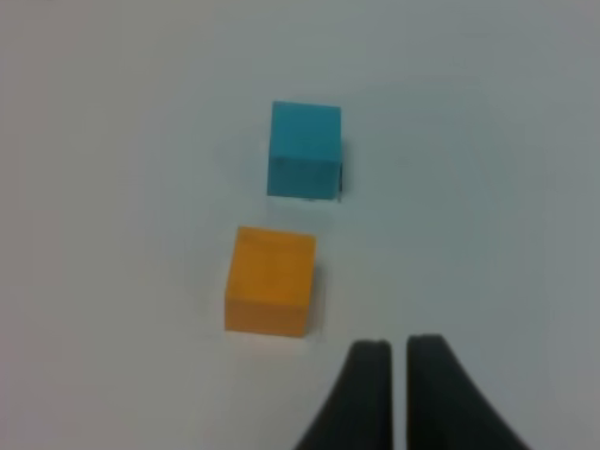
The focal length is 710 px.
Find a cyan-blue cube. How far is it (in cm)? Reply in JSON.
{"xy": [307, 131], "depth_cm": 40.3}
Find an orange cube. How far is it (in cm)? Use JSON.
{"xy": [269, 283], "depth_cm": 34.8}
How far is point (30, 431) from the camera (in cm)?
32.9
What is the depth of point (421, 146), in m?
0.463
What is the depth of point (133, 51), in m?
0.476
